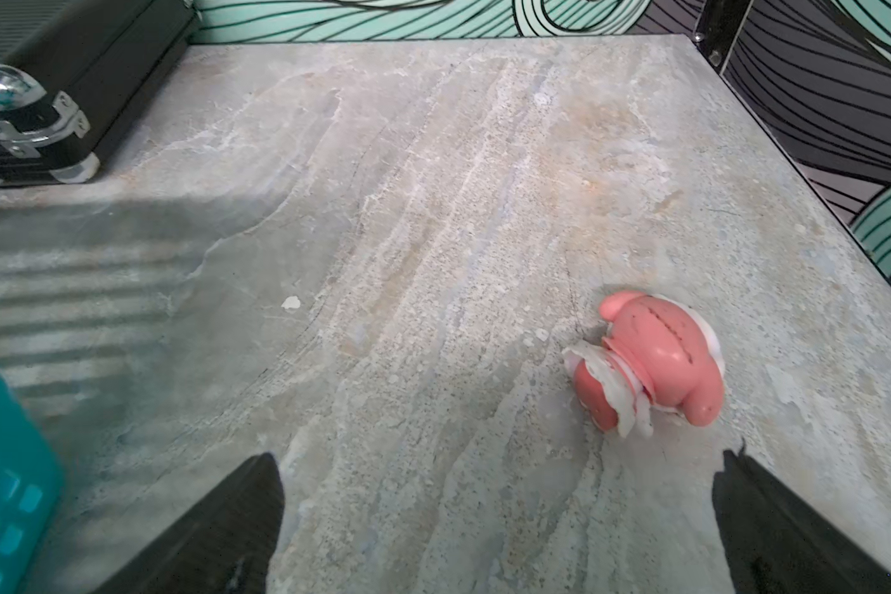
Along the direction of approach, how far does the small pink toy located at x=656, y=363 lie ahead of the tips? The small pink toy located at x=656, y=363 is 2.9 inches ahead.
Determine whether the small pink toy located at x=656, y=363 is positioned to the right of the gripper in the frame. Reply YES or NO. YES
To line the hand up with the black case located at x=34, y=36, how far left or right, and how far up or down? 9.9 inches to the left and 3.0 inches up should do it.
depth of the black case located at x=34, y=36 Roughly 9.0 inches from the viewpoint.
